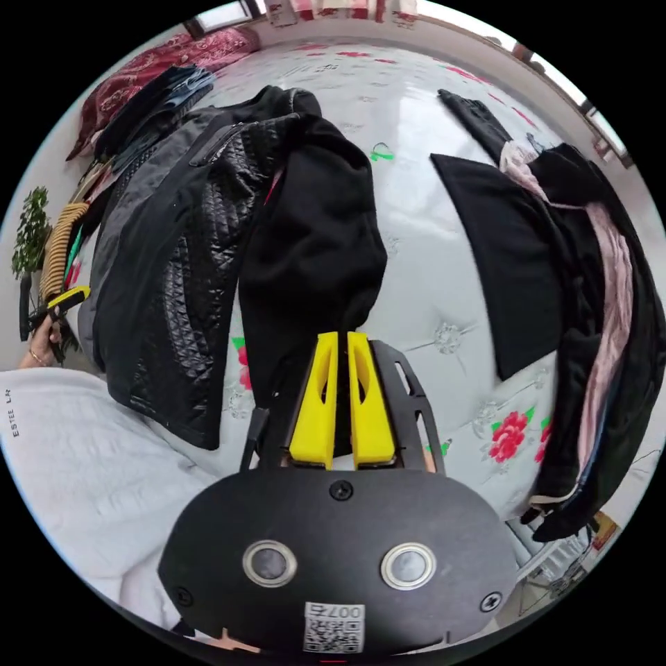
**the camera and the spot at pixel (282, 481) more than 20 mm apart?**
Yep

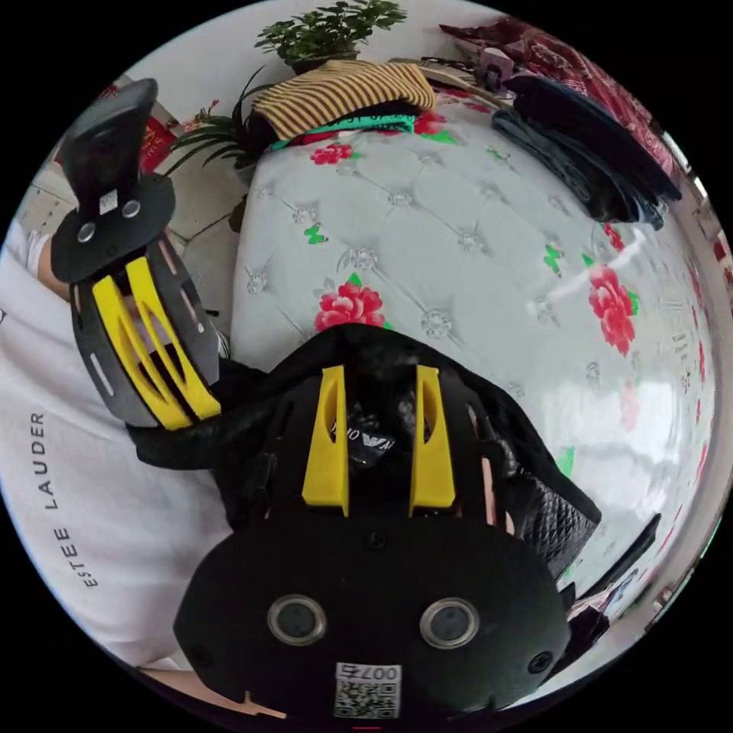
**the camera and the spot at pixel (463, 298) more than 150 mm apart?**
Yep

